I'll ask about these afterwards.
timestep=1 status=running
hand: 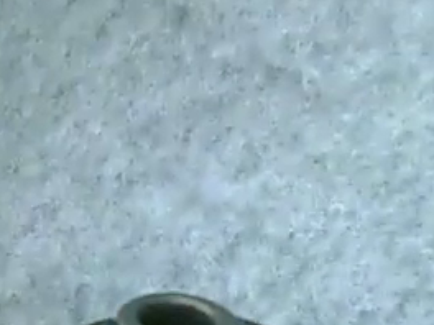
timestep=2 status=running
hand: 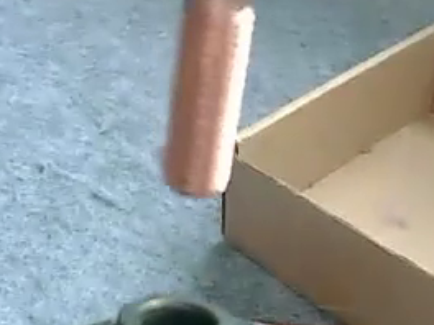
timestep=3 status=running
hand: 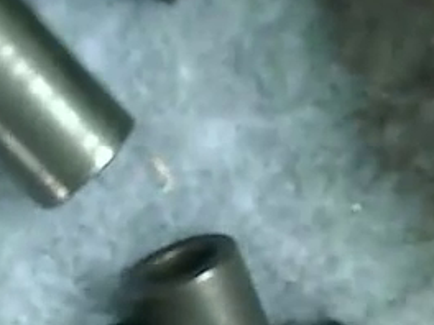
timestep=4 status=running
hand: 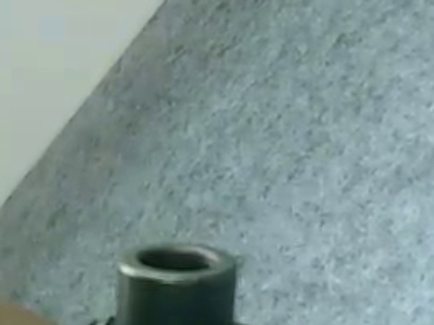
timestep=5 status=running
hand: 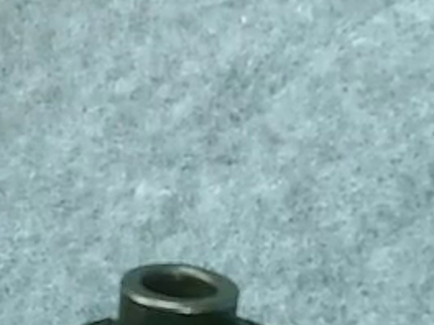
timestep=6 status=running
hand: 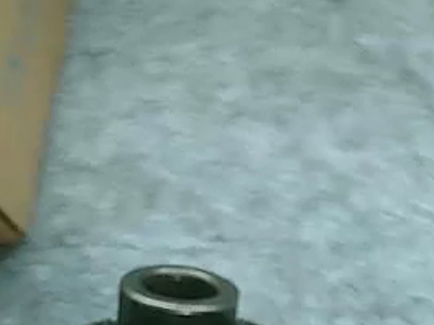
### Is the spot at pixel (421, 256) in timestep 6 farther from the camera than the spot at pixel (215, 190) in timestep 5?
Yes

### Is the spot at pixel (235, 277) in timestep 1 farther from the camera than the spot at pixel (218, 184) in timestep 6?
No

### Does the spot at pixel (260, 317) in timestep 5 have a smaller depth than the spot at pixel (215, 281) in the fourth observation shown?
No

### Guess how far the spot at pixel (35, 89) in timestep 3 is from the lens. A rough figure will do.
4 inches

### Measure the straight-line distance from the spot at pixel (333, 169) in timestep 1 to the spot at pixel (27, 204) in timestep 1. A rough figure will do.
4 inches

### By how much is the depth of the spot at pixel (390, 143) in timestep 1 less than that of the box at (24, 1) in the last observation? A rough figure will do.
2 inches

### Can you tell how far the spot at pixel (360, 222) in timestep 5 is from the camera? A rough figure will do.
6 inches

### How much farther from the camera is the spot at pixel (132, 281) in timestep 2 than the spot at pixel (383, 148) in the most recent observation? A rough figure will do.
3 inches

